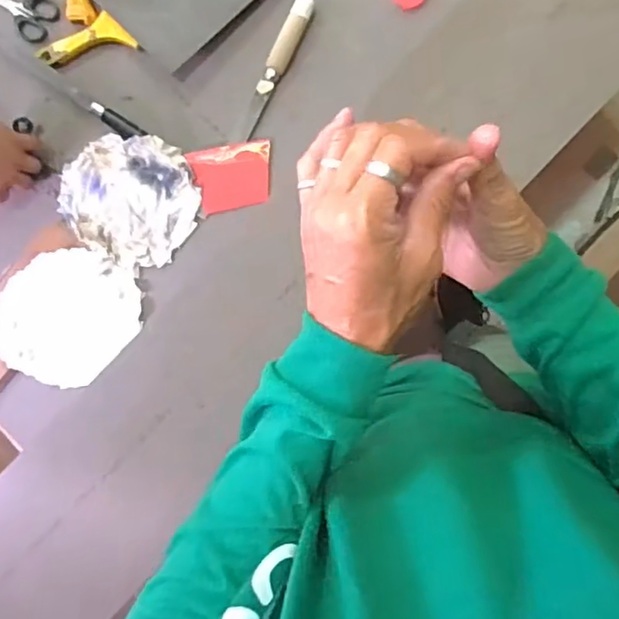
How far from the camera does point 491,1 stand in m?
0.72

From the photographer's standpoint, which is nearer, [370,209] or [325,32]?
[370,209]

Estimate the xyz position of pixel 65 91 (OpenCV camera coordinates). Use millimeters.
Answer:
(-333, -299, 793)

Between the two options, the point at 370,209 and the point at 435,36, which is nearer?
the point at 370,209

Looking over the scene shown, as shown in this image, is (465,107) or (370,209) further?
(465,107)

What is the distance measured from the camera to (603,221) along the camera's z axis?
4.410 ft

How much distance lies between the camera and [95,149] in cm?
79.4

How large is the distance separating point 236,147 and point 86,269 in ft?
0.83

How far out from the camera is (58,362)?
782 millimetres

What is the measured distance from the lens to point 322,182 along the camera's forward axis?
0.31 metres

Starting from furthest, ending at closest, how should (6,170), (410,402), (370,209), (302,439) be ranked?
(6,170) > (410,402) > (302,439) > (370,209)

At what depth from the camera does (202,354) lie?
0.78 meters

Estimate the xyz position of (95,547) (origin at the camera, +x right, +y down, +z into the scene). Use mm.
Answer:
(-260, 287, 752)

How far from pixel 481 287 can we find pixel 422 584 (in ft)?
0.65

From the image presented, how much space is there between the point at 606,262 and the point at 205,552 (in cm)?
128.4

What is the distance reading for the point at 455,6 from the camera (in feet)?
2.40

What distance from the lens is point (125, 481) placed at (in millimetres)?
762

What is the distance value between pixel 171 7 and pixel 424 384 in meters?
0.61

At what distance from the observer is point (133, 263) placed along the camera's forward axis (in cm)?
78.2

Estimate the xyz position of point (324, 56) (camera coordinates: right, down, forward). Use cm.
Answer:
(2.0, -33.2, 75.2)

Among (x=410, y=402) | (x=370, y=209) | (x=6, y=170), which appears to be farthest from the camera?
(x=6, y=170)

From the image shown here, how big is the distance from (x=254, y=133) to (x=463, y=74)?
0.28m

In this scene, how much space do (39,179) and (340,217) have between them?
0.66m
